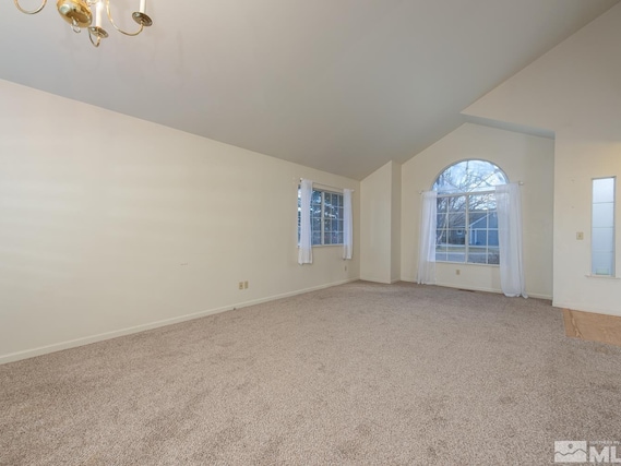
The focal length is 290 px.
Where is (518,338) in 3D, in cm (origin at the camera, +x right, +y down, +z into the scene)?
(213, 109, 307)

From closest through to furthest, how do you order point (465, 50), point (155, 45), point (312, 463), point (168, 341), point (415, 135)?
point (312, 463), point (155, 45), point (168, 341), point (465, 50), point (415, 135)

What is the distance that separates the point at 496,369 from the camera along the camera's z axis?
238cm

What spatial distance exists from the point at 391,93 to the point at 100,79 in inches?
130

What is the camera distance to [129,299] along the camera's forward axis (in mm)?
2928

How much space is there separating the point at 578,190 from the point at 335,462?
16.2 ft

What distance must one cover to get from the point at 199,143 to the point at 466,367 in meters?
3.61

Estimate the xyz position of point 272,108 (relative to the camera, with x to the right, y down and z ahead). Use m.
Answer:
(-0.47, -1.51, 3.44)

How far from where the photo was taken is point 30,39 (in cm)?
198

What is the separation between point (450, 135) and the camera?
19.2 feet

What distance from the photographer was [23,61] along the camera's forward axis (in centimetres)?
210

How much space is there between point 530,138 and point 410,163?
79.8 inches

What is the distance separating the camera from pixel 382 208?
621 centimetres

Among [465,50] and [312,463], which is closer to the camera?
[312,463]

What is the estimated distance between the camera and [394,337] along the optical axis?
3026 millimetres

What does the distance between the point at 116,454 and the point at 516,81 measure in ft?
20.5

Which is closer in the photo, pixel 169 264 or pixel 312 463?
pixel 312 463

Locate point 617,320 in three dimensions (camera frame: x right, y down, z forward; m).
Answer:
(3.80, 1.09, 3.79)

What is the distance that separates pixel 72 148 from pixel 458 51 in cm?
437

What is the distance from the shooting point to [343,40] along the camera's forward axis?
2.89m

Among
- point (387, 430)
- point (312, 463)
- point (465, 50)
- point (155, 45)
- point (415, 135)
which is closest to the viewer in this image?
point (312, 463)

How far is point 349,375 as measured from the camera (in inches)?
86.9

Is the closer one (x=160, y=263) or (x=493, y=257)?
(x=160, y=263)
